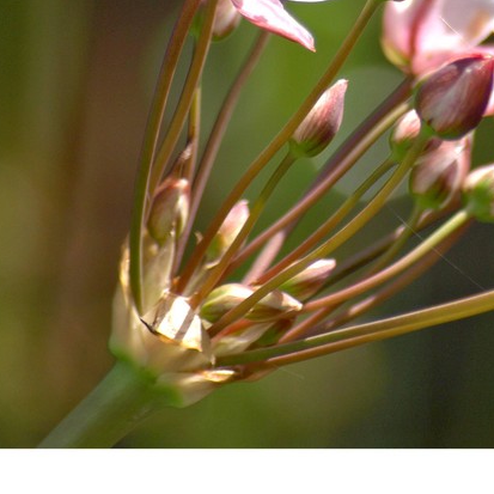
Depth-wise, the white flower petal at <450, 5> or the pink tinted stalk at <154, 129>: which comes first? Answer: Pretty sure it's the pink tinted stalk.
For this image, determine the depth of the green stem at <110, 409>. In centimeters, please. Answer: It's 19.1 cm away.
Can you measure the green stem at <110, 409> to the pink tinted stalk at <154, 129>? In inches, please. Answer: roughly 1.2 in
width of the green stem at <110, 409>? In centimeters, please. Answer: Around 0.6 cm across.
